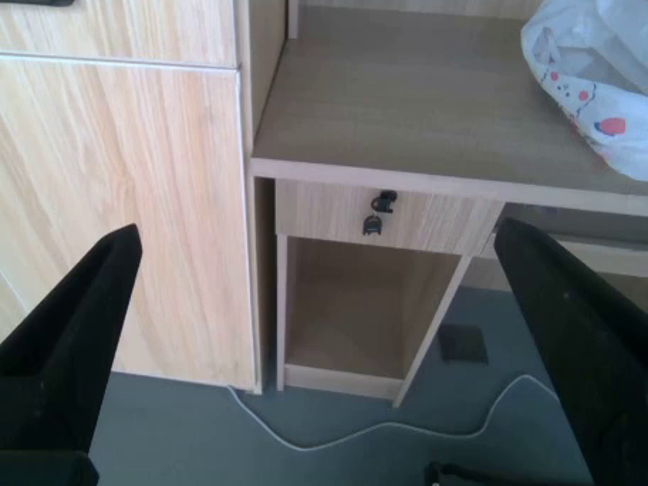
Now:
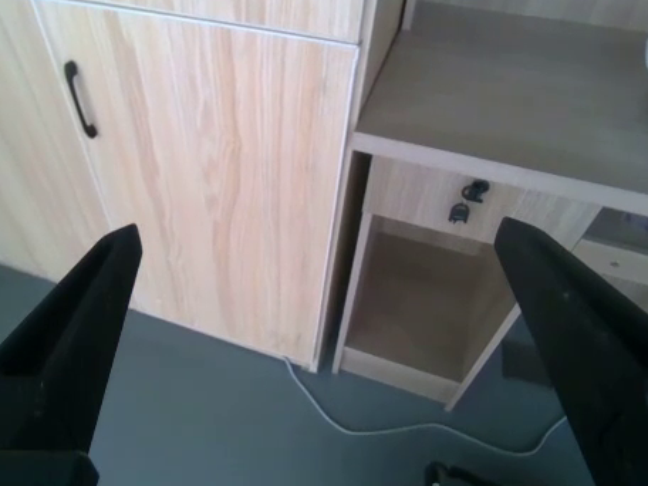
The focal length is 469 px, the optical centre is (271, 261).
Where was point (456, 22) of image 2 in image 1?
[342, 24]
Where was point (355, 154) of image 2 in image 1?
[257, 179]
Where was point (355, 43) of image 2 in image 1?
[235, 67]
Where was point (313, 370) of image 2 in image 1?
[258, 392]
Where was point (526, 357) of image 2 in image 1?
[461, 337]
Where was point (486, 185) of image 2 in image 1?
[394, 195]
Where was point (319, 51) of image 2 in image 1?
[197, 80]
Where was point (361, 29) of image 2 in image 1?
[238, 52]
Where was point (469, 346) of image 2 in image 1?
[406, 341]
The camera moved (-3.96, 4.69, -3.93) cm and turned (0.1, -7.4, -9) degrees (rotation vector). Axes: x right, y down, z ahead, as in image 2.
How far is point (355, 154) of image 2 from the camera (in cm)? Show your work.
In image 1: (257, 179)
Lens distortion: small
Without the rotation = (257, 179) rotated by (-0.1, 7.4, 9) degrees = (331, 183)
Parallax in y = 183 − 154 = 29 px
Pixels from centre = 183 − 261 = -78 px
Depth = (focal length × move down − pixels from centre × move ahead) / parallax = (469 × 4.69 − (-78) × (-3.93)) / 29 = (2199.61 − 306.54) / 29 = 1893.07 / 29 = 65.3 cm
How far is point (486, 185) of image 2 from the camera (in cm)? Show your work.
In image 1: (394, 195)
Lens distortion: small
Without the rotation = (394, 195) rotated by (-0.1, 7.4, 9) degrees = (470, 219)
Parallax in y = 219 − 185 = 34 px
Pixels from centre = 219 − 261 = -42 px
Depth = (focal length × move down − pixels from centre × move ahead) / parallax = (469 × 4.69 − (-42) × (-3.93)) / 34 = (2199.61 − 165.06) / 34 = 2034.55 / 34 = 59.8 cm
